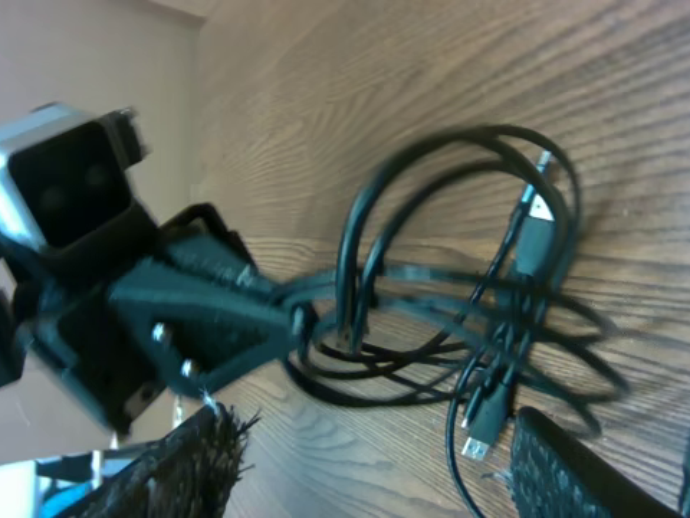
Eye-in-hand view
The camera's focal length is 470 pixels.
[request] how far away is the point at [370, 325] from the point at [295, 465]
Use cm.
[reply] 20.2
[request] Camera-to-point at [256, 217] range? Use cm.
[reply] 58.2
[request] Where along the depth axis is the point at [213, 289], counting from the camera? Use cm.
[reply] 18.1
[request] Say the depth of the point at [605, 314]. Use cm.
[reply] 20.3
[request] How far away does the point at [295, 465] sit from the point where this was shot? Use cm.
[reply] 47.3
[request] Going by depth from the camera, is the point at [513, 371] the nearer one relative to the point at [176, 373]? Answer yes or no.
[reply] No
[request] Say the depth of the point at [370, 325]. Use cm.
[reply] 36.3
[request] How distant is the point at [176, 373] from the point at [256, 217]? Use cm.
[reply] 39.4
